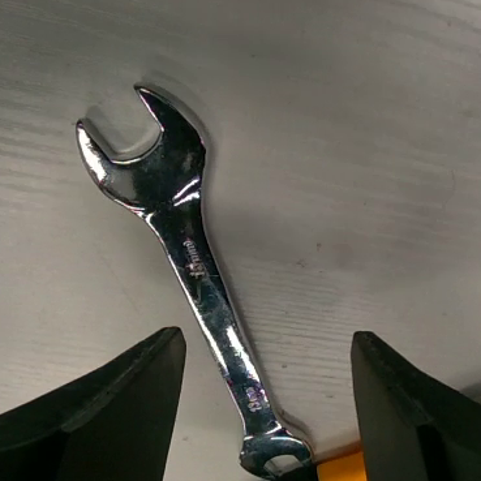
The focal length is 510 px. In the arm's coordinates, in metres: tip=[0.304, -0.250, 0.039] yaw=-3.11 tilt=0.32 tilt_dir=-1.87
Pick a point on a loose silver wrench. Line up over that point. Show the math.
Loose silver wrench: at (193, 267)
Spot straight below the gripper: (263, 306)
Error right in the image ≈ -0.020 m
Error up in the image ≈ 0.017 m
Image right, in the arm's axes = (cos(yaw), sin(yaw)) = (cos(-3.11), sin(-3.11)) = (-1.000, -0.032)
Image up, in the arm's axes = (-sin(yaw), cos(yaw)) = (0.032, -1.000)
Move = error right × image right + error up × image up = -0.020 × (-1.000, -0.032) + 0.017 × (0.032, -1.000) = (0.021, -0.016) m
Target = tip + move = (0.304, -0.250) + (0.021, -0.016) = (0.325, -0.266) m
Distance to move = √(0.021² + (-0.016)²) = 0.026 m
Lined up before moving (within 0.02 m)? 0.026 ≥ 0.02, so no
